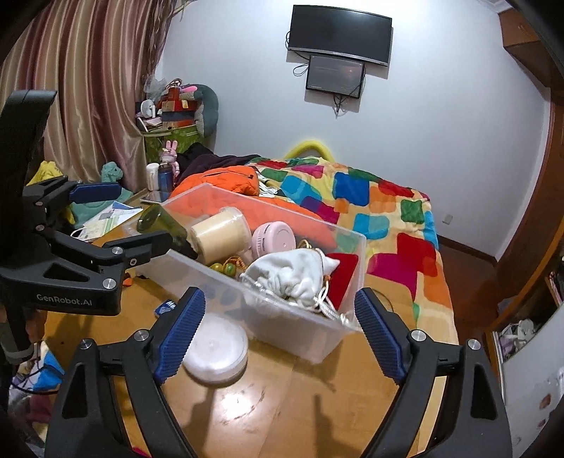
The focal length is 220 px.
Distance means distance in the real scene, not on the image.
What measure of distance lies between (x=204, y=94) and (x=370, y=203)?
163.9 centimetres

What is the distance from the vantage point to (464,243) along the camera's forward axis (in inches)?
60.85

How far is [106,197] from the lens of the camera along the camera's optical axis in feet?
0.546

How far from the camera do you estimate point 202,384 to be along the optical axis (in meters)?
0.156

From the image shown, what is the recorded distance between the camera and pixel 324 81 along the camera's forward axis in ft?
4.112

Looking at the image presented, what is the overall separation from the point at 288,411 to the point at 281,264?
14.2cm

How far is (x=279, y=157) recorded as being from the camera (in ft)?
5.830

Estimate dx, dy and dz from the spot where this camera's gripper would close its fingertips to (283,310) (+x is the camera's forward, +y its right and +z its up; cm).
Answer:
(3.4, 0.4, -2.3)

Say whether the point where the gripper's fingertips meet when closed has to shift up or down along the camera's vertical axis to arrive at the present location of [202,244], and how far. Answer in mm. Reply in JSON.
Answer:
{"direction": "up", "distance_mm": 24}

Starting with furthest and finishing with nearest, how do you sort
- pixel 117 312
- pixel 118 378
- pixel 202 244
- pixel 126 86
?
1. pixel 126 86
2. pixel 202 244
3. pixel 118 378
4. pixel 117 312

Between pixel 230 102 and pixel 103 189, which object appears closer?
pixel 103 189

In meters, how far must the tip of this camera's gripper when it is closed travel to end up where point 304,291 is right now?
0.052

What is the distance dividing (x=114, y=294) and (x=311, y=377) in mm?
190

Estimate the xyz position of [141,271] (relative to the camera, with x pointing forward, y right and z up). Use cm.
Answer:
(24.3, -17.8, -4.9)

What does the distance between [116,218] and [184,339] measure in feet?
2.912

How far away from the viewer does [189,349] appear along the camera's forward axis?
0.157 m

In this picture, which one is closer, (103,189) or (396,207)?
(103,189)

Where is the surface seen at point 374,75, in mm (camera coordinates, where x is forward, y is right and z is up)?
(1154, 704, 1155)

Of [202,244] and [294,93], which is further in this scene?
[294,93]

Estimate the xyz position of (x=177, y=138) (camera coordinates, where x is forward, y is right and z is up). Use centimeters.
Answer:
(144.9, -77.3, 73.6)

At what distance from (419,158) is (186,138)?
1864 mm

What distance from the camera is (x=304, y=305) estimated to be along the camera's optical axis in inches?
6.83

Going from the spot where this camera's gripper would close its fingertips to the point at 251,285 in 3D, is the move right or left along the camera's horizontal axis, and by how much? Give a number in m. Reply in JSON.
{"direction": "left", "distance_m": 0.024}

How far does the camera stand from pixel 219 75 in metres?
1.490

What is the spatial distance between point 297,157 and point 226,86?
91.0cm

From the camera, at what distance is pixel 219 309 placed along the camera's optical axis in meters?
0.204

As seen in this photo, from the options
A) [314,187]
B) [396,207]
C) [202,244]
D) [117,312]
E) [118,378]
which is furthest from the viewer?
[314,187]
